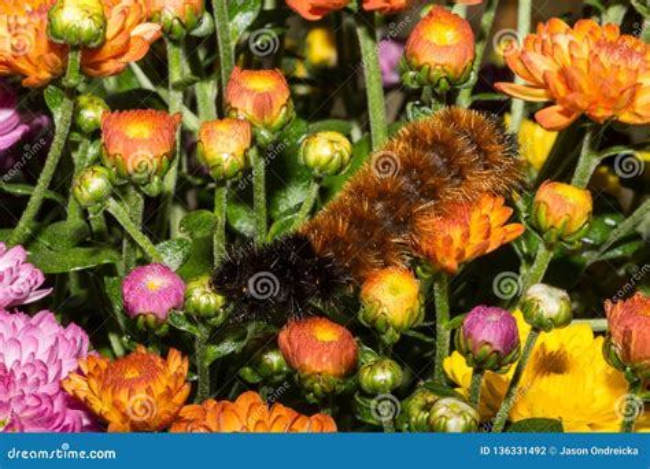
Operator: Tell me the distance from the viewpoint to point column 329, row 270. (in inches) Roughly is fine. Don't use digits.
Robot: Eleven inches.
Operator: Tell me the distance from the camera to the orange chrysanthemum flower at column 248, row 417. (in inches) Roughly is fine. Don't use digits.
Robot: Eleven inches.
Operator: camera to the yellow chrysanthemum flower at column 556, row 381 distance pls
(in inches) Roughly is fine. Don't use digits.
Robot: Twelve inches.
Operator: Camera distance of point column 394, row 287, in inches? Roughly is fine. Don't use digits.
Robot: Eleven inches.
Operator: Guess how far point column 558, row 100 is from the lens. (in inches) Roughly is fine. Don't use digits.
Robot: Twelve inches.
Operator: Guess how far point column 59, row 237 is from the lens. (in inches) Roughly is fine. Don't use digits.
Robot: Twelve inches.
